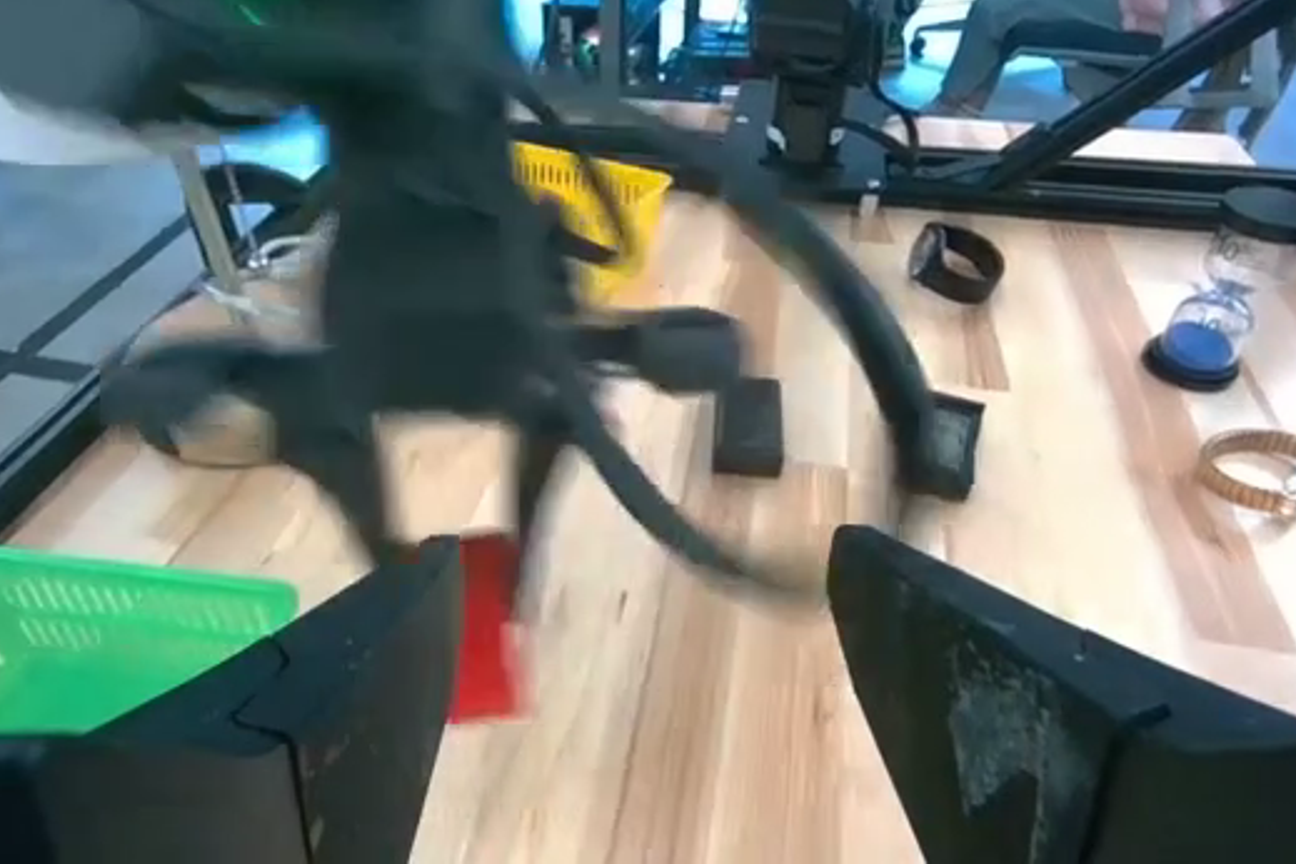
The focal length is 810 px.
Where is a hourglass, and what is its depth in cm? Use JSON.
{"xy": [1274, 218], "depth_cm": 37.1}
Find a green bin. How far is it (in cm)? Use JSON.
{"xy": [26, 640], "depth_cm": 33.3}
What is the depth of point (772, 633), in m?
0.34
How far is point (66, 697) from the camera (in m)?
0.33
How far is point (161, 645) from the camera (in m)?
0.32
